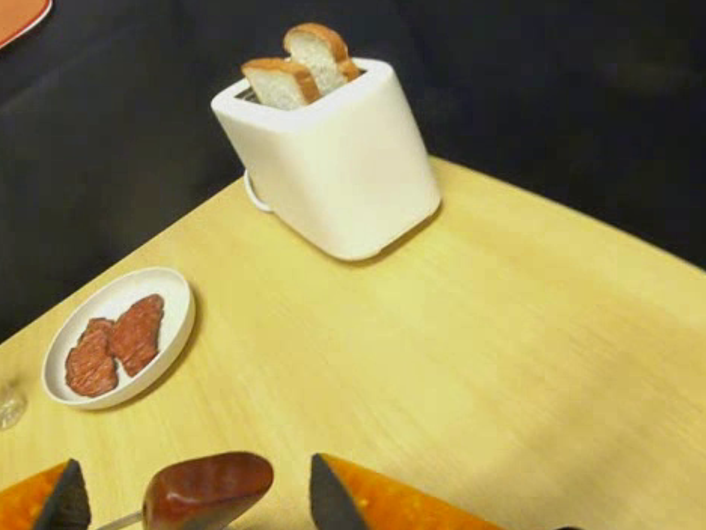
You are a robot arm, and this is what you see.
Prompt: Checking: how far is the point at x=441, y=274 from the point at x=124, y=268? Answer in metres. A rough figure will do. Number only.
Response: 0.46

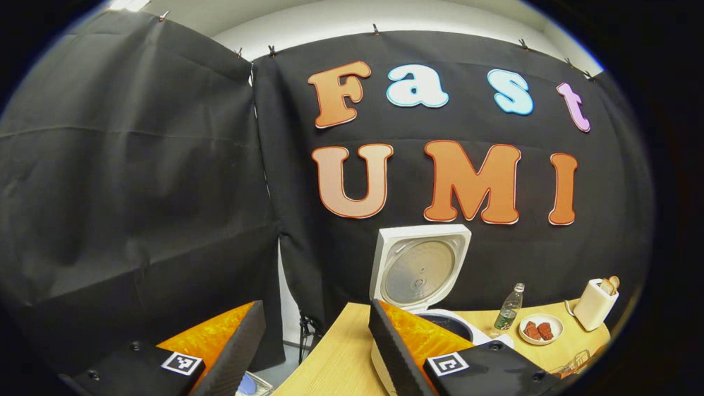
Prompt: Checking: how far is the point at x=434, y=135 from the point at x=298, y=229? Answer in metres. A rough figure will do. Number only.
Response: 0.73

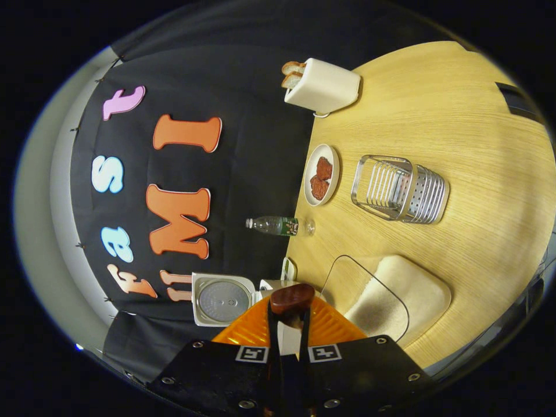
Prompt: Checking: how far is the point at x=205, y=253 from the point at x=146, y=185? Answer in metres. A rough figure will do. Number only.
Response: 0.48

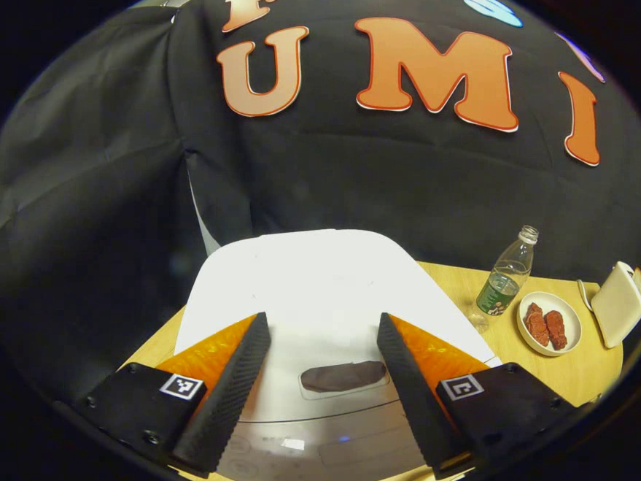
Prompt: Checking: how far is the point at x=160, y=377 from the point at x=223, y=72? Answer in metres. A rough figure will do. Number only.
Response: 0.79

